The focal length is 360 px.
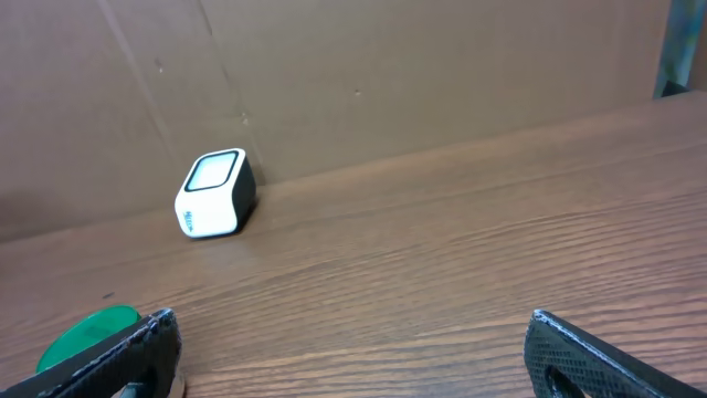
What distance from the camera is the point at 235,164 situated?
529 millimetres

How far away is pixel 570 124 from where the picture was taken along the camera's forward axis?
569 mm

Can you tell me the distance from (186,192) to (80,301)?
0.187m

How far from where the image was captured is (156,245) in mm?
536

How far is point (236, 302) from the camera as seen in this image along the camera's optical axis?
380 mm

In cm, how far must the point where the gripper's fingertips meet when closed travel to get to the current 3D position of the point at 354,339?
22.5

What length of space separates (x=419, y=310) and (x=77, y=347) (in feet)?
0.844

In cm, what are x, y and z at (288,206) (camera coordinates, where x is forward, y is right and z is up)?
(55.0, -9.4, -1.3)

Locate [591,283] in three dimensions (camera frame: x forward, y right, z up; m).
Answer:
(0.296, 0.201, -0.072)

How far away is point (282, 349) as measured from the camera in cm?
31.1

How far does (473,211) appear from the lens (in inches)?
16.67

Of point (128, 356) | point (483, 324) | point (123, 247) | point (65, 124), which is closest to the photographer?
point (128, 356)

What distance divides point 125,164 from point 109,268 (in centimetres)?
21.0

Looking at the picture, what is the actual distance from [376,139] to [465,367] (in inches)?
16.50

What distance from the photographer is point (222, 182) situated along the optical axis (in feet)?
1.653

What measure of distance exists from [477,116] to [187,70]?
1.554ft

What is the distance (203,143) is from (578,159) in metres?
0.575

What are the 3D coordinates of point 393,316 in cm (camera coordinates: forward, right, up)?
(31.5, 3.8, -10.5)

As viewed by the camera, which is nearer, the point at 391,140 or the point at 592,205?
the point at 592,205

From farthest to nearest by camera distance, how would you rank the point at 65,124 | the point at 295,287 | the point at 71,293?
the point at 65,124, the point at 71,293, the point at 295,287

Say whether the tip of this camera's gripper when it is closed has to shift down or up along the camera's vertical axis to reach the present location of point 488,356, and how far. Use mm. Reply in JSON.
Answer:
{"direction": "down", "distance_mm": 82}

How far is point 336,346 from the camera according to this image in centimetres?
30.1

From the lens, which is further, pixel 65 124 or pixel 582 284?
pixel 65 124

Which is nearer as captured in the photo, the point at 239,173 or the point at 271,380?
the point at 271,380

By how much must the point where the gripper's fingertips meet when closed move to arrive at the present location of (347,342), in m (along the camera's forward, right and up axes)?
(0.208, -0.002, -0.087)

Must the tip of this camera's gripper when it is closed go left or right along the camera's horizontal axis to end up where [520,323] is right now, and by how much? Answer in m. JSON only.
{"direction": "right", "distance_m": 0.134}

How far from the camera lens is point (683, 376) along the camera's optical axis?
22.1 centimetres
